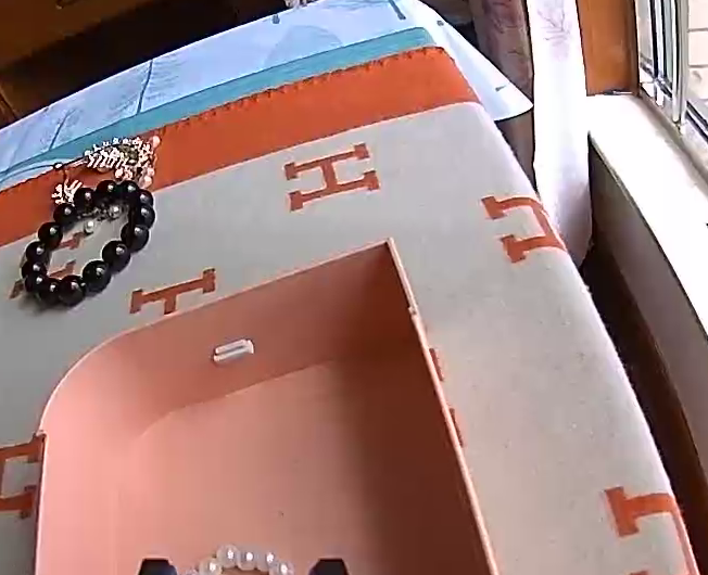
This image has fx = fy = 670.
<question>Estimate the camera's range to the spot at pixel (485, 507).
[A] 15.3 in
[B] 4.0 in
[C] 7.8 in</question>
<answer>C</answer>
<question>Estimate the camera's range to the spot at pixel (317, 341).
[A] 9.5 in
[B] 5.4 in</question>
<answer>A</answer>
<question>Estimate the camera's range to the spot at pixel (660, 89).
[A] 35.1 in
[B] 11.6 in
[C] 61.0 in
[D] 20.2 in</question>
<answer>A</answer>
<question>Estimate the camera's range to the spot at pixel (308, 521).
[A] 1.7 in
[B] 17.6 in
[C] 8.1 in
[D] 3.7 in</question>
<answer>C</answer>
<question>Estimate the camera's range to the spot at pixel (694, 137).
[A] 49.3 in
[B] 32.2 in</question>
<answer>B</answer>
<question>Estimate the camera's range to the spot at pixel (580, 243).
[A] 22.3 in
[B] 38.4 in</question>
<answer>B</answer>
